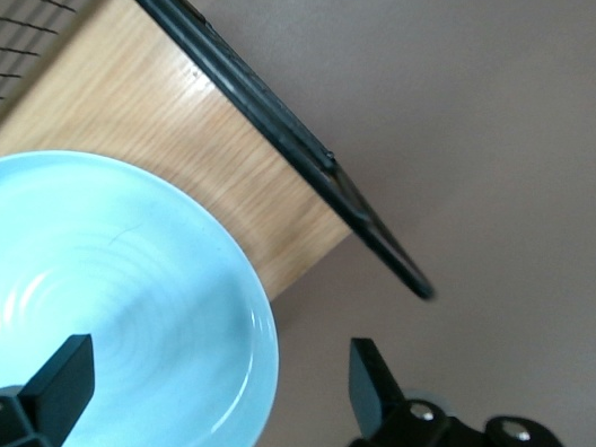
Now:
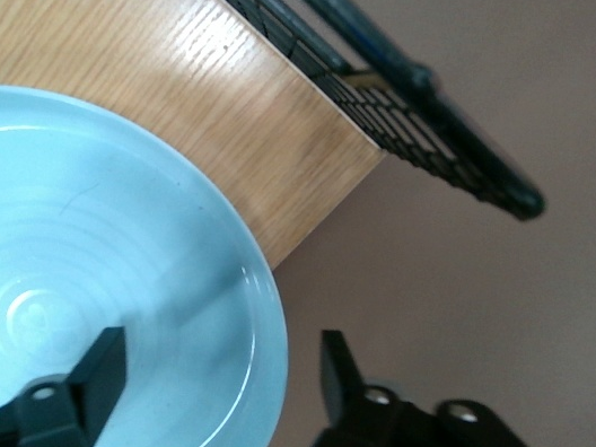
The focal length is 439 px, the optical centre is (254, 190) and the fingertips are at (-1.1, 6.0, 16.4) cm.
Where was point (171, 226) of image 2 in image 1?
[194, 261]
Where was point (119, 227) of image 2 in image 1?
[153, 259]
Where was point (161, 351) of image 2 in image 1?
[178, 358]
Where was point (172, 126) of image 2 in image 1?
[200, 186]
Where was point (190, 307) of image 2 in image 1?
[203, 325]
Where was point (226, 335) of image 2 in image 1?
[229, 350]
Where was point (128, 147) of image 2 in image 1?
[166, 198]
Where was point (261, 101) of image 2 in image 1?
[271, 171]
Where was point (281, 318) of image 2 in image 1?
[275, 342]
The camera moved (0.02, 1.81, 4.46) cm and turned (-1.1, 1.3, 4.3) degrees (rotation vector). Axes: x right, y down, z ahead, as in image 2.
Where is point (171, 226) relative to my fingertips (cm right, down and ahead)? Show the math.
In image 1: (194, 261)
Lens distortion: small
Corrected for the turn = (194, 261) rotated by (1.1, -1.3, -4.3) degrees = (189, 257)
Shift in y = 257 - 226 = 31 px
Pixels from centre = 257 - 190 = 67 px
Depth = (focal length * move down - pixels from centre * move ahead) / shift = (439 * 1.81 - 67 * 4.46) / 31 = (794.59 - 298.82) / 31 = 495.77 / 31 = 16.0 cm
Right of the camera = (x - centre x) * depth / focal length = (171 - 254) * 16.0 / 439 = -3.0 cm
Down from the camera = (y - centre y) * depth / focal length = (226 - 190) * 16.0 / 439 = 1.3 cm
Offset = (right, down, depth) - fingertips = (-3.0, 1.3, 16.0) - (-1.1, 6.0, 16.4) = (-1.9, -4.7, -0.4) cm
Between the fingers? no
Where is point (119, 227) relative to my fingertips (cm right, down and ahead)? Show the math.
In image 1: (153, 259)
Lens distortion: small
Corrected for the turn = (153, 259) rotated by (1.1, -1.3, -4.3) degrees = (148, 259)
Shift in y = 259 - 227 = 32 px
Pixels from centre = 259 - 190 = 69 px
Depth = (focal length * move down - pixels from centre * move ahead) / shift = (439 * 1.81 - 69 * 4.46) / 32 = (794.59 - 307.74) / 32 = 486.85 / 32 = 15.2 cm
Right of the camera = (x - centre x) * depth / focal length = (119 - 254) * 15.2 / 439 = -4.7 cm
Down from the camera = (y - centre y) * depth / focal length = (227 - 190) * 15.2 / 439 = 1.3 cm
Offset = (right, down, depth) - fingertips = (-4.7, 1.3, 15.2) - (-1.1, 6.0, 16.4) = (-3.6, -4.7, -1.2) cm
Between the fingers? no
